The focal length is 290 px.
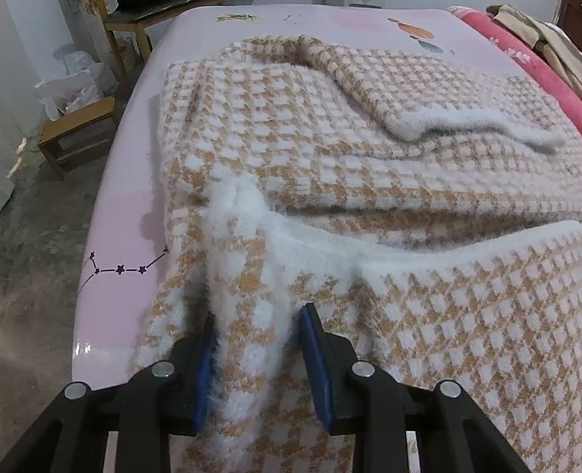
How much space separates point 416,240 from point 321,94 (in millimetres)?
109

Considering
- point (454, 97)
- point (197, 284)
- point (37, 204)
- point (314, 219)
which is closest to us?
point (197, 284)

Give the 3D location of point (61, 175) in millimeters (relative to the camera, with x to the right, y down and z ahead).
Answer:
(-798, -225, 784)

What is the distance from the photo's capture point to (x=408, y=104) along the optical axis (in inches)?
6.43

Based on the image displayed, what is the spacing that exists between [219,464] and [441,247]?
0.449 feet

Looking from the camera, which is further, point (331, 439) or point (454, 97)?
point (454, 97)

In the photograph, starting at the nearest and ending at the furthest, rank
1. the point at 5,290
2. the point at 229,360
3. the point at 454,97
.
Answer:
the point at 229,360
the point at 454,97
the point at 5,290

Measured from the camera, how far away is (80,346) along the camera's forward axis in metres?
0.116

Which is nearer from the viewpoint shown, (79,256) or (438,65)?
(438,65)

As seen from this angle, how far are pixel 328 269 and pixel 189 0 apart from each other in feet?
3.491

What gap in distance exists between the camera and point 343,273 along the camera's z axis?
0.122 metres

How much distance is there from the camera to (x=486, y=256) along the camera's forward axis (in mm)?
120

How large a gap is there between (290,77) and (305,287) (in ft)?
0.448

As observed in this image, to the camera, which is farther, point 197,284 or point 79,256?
point 79,256

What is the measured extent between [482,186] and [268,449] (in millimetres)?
159

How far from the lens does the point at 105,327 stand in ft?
0.398

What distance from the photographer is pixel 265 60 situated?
21.1 centimetres

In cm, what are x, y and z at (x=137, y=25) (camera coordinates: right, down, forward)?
(-45.6, -67.4, 64.9)

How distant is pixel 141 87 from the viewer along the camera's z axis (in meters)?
0.244

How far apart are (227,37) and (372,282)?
0.347 meters

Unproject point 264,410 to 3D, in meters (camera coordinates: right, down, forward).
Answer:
(-0.008, 0.064, 0.093)

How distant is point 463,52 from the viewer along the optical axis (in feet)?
1.121

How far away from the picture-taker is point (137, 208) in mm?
159
